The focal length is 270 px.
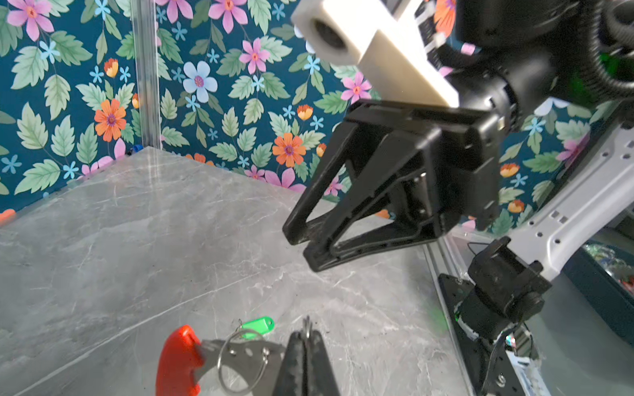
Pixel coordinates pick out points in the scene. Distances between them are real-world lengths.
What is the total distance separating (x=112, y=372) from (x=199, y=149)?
54.5 centimetres

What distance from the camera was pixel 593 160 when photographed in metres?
0.351

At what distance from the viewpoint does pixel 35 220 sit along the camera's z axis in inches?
16.03

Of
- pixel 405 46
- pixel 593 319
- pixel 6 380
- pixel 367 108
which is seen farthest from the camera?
pixel 593 319

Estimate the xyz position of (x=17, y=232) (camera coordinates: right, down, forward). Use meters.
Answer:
(-0.444, 0.048, 0.383)

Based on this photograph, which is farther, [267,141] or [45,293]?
[267,141]

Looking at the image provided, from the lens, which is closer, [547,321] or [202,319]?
[202,319]

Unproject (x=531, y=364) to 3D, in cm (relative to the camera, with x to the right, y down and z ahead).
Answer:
(31.9, 23.3, 41.6)

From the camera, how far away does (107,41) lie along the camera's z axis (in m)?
0.520

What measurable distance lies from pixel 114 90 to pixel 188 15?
0.731 ft

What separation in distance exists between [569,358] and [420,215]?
20.86 inches

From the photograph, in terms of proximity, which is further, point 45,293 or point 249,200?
point 249,200

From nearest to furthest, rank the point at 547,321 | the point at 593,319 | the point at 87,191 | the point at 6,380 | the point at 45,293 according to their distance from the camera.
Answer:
the point at 6,380 < the point at 45,293 < the point at 87,191 < the point at 547,321 < the point at 593,319

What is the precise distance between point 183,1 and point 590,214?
0.779 metres

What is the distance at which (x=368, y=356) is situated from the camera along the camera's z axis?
377 millimetres

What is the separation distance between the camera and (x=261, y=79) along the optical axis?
0.623 metres

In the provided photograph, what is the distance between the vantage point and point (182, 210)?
51.2 centimetres

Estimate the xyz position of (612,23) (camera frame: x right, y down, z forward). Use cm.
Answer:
(17.5, -9.6, 16.5)

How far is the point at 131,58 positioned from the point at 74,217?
36.1 centimetres

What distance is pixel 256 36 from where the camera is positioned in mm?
581

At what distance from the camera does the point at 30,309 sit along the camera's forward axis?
12.18 inches

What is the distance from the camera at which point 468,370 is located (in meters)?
0.398

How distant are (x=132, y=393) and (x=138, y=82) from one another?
0.616 meters
